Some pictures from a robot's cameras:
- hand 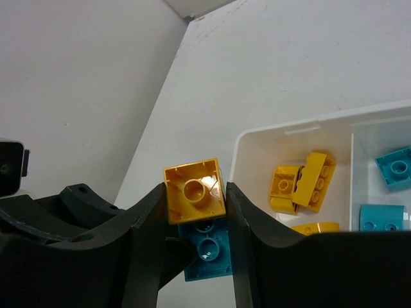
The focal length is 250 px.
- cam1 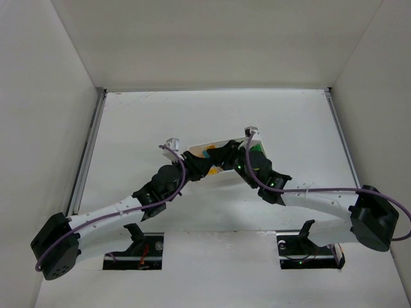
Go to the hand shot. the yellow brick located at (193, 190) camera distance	145 millimetres
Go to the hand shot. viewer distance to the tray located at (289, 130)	272 millimetres
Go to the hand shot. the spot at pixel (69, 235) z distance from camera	147 millimetres
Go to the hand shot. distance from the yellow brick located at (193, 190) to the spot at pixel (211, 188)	10 millimetres
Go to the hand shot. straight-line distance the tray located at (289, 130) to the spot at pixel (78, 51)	583 millimetres
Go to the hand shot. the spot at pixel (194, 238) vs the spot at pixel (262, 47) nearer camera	The spot at pixel (194, 238)
